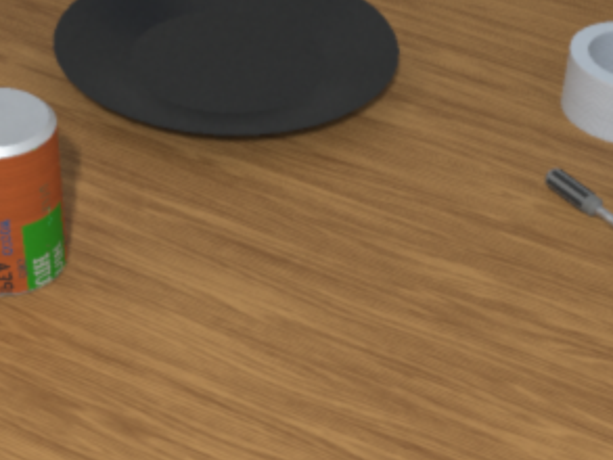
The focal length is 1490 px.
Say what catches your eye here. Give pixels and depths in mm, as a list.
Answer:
- plate [226, 47]: 1194 mm

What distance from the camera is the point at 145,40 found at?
1195 mm

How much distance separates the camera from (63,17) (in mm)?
1183

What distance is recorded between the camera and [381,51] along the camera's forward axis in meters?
1.175

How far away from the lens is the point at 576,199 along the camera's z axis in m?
1.040

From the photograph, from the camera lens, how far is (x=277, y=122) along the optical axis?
3.583 ft
